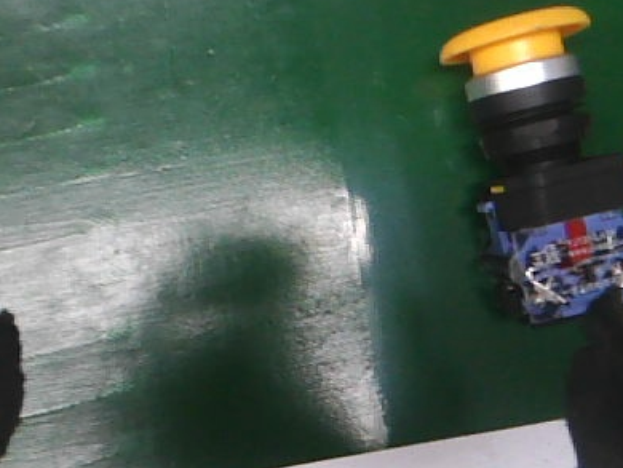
Operator: Give me the depth of the surface at (x=555, y=249). Answer in meters. Digits only.
Robot: 0.196
Operator: distance from camera to the surface at (x=492, y=379)? Answer in meters. Digits only.
Robot: 0.227
Operator: camera to the surface at (x=82, y=144) distance pls
Answer in meters. Digits only.
Robot: 0.219
Operator: please estimate depth for the surface at (x=170, y=155)
Answer in meters. Digits only.
Robot: 0.221
